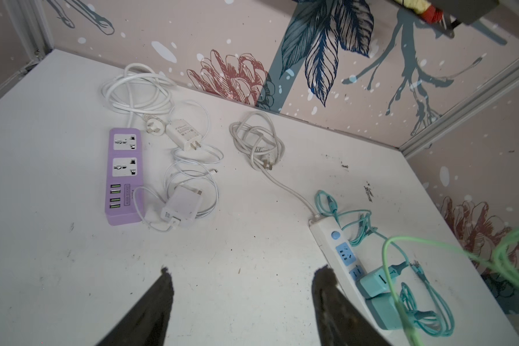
To line up with the blue socket at <345, 255>, does the gripper go right or left?
Right.
The location of the purple strip at <123, 176>: how do I move the blue socket at <345, 255> there, using the camera's left/right, up/down and forward/back?
15.0 in to the left, then 5.5 in up, then 2.6 in back.
